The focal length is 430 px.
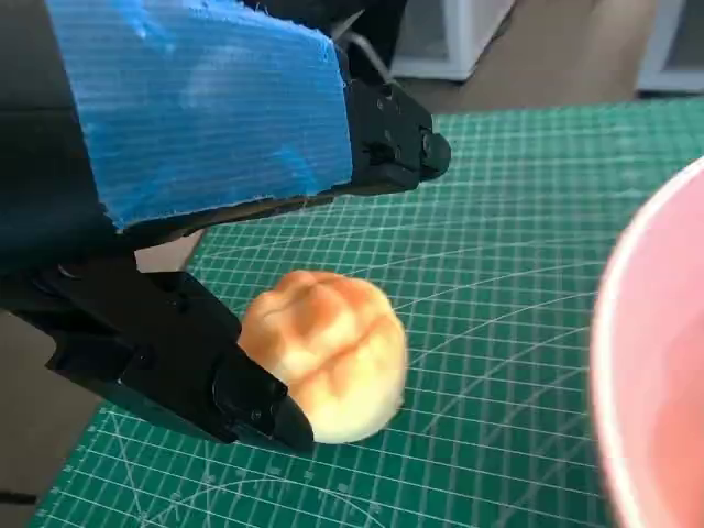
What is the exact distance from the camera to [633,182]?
0.236 meters

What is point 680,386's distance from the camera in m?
0.128

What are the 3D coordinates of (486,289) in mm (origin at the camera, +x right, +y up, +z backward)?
(68, -12, -215)

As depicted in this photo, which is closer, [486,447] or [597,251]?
[486,447]

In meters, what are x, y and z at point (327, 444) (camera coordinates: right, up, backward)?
(-0.010, -0.077, -0.186)

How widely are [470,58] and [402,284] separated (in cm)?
160.3

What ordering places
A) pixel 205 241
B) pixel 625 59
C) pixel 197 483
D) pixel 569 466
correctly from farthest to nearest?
pixel 625 59
pixel 205 241
pixel 197 483
pixel 569 466

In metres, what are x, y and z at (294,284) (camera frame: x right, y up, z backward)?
(-0.025, -0.008, -0.194)

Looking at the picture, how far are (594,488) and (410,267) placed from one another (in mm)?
127

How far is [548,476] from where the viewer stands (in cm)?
15.8

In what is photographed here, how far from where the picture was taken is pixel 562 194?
0.796ft

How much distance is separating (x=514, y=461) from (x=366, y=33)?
1346 mm

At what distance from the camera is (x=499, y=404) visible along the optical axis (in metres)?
0.179

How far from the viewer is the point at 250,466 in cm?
18.8

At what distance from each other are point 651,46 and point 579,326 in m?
1.413

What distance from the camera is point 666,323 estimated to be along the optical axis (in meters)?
0.118

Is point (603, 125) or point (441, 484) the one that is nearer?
point (441, 484)

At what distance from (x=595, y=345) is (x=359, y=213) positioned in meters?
0.198

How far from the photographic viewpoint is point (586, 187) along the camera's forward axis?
0.241 metres

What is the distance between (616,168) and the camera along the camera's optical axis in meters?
0.245

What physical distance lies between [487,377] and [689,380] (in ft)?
0.239

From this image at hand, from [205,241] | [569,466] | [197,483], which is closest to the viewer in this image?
[569,466]

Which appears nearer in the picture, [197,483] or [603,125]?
[197,483]
